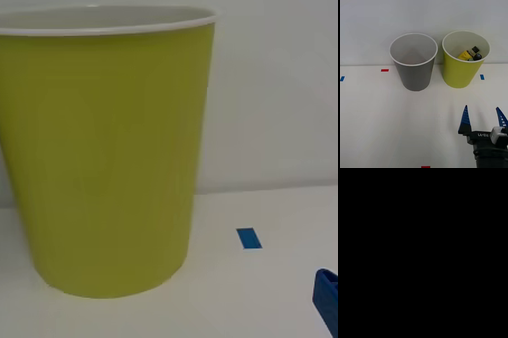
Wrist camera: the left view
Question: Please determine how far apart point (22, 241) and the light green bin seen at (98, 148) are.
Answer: 20.3 centimeters

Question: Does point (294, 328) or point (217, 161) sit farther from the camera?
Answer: point (217, 161)

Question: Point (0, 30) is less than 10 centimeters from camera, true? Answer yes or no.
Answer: no

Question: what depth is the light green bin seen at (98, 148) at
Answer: 31.4 centimeters

